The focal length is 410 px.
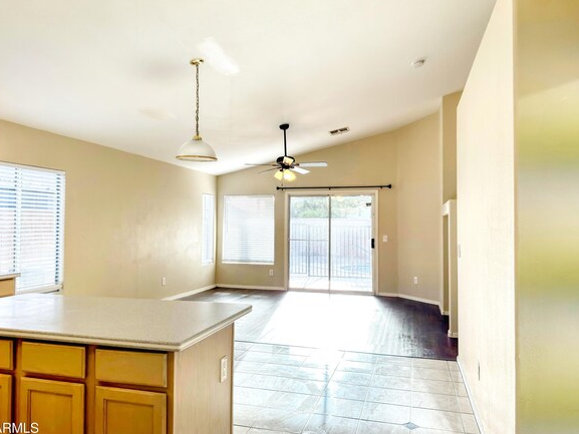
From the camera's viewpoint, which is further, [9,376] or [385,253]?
[385,253]

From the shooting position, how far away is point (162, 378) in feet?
5.64

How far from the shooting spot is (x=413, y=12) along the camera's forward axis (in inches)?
132

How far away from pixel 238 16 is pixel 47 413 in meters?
2.65

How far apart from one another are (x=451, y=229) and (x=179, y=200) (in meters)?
4.59

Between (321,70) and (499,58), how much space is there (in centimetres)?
232

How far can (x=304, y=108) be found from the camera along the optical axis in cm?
542

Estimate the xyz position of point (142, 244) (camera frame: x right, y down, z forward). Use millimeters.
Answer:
(-2266, 418, 6363)

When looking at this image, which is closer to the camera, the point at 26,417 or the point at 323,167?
the point at 26,417

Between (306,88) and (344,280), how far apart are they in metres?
4.81

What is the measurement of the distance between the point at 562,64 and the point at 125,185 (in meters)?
5.48

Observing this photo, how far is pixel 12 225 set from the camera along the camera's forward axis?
425 cm

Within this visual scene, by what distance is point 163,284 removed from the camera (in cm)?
693

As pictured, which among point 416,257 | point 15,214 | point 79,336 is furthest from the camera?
point 416,257

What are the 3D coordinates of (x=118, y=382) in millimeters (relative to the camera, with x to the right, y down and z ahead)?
(-736, 714, 1784)

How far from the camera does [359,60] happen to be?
4.11 metres

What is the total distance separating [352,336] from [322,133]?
3.52m

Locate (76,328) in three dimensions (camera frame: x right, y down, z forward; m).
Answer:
(-0.98, 0.51, 1.89)

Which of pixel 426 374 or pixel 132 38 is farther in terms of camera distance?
pixel 426 374

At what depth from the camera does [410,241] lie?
782cm

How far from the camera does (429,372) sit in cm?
393

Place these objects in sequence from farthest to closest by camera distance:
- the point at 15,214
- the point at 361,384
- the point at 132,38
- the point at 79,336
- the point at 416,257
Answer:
1. the point at 416,257
2. the point at 15,214
3. the point at 361,384
4. the point at 132,38
5. the point at 79,336

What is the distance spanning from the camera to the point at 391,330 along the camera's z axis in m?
5.47
